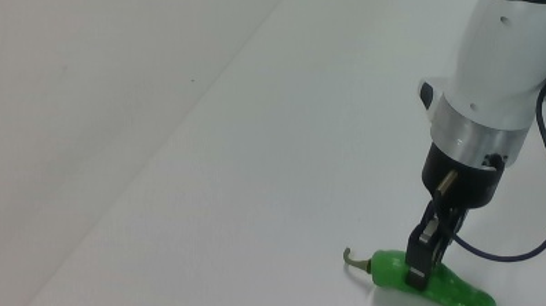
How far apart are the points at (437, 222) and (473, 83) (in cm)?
15.6
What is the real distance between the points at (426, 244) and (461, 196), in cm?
5.6
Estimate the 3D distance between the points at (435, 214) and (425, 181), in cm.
3.3
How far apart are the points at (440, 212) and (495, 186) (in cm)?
5.8
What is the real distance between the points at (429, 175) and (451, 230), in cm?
6.6
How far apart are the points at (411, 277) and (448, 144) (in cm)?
17.4
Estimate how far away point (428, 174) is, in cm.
81.1
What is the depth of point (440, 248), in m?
0.840
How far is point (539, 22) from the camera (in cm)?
69.3
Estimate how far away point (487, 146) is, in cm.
75.5
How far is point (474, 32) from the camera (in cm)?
72.7
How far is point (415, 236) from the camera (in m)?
0.802
